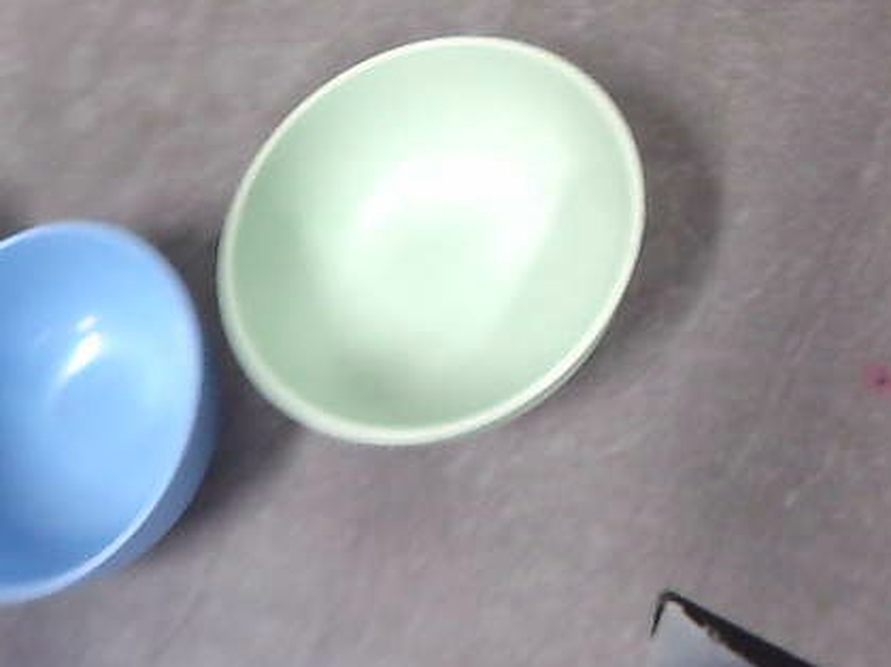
For the blue bowl seen at <43, 428> versus the green bowl seen at <430, 241> in the camera frame, the vertical direction is down.
Increasing the gripper's distance from the blue bowl seen at <43, 428> requires a lateral move to the right.
Left/right direction to push the blue bowl seen at <43, 428> to the green bowl seen at <430, 241>: right.
